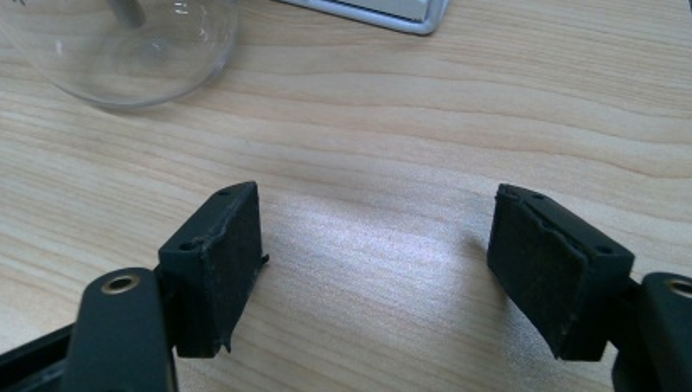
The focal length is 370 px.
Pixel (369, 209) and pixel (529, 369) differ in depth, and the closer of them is pixel (529, 369).
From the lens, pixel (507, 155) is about 12.3 centimeters away.
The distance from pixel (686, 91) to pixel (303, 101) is 14.5 centimeters.
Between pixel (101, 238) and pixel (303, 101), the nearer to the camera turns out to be pixel (101, 238).
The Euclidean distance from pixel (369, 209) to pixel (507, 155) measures 5.2 centimeters.
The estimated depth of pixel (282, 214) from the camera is 11.2 centimeters.
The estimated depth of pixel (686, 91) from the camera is 13.8 centimeters.
